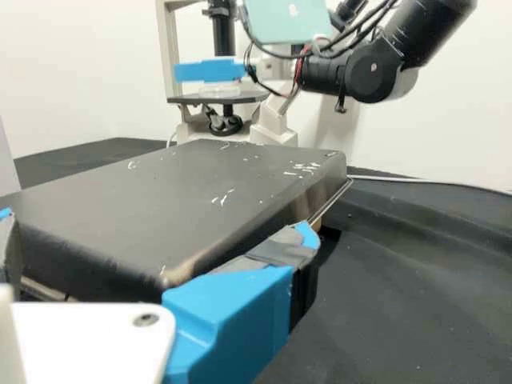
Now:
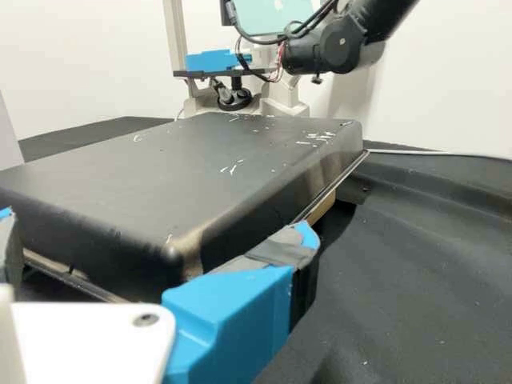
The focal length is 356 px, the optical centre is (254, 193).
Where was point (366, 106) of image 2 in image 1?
[352, 133]
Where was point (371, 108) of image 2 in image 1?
[356, 136]
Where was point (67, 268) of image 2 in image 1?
[63, 295]
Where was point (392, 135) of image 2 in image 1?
[376, 162]
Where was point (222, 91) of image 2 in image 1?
[213, 118]
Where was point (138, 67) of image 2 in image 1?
[132, 90]
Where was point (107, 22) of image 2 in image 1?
[103, 47]
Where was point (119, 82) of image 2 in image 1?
[113, 104]
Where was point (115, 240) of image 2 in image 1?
[112, 270]
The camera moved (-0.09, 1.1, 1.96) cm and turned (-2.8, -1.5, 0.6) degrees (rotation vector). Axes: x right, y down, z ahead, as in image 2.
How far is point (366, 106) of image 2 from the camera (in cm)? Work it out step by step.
Match in image 1: (352, 133)
Lens distortion: small
With the camera's turn undone = (352, 133) rotated by (2.8, 1.5, -0.6) degrees = (362, 113)
Parallax in y = 113 - 106 = 7 px, too small to triangulate
Estimated depth ~ 73.1 cm
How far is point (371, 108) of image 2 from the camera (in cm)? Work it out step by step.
Match in image 1: (356, 136)
Lens distortion: small
With the camera's turn undone = (356, 136) rotated by (2.8, 1.5, -0.6) degrees = (366, 116)
Parallax in y = 116 - 108 = 8 px, too small to triangulate
Estimated depth ~ 72.5 cm
